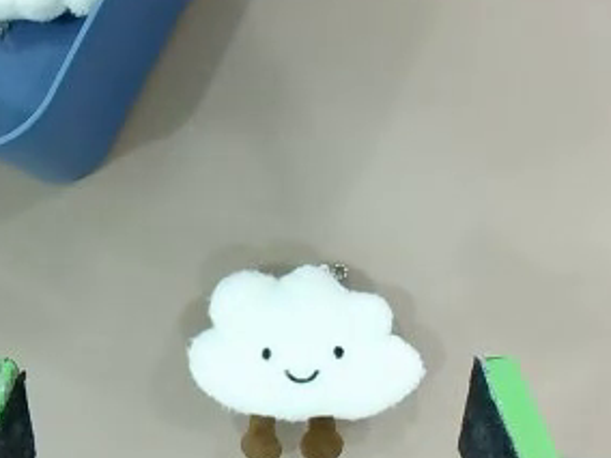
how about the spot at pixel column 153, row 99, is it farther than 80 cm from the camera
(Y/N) N
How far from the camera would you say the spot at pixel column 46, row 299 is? That's 39.8 cm.
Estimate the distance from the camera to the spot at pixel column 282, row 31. 41.5 cm from the camera.
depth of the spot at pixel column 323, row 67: Somewhere near 40.9 cm.
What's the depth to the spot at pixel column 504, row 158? Its depth is about 39.0 cm.
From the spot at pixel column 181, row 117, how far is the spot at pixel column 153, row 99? Somewhere around 1.9 cm.
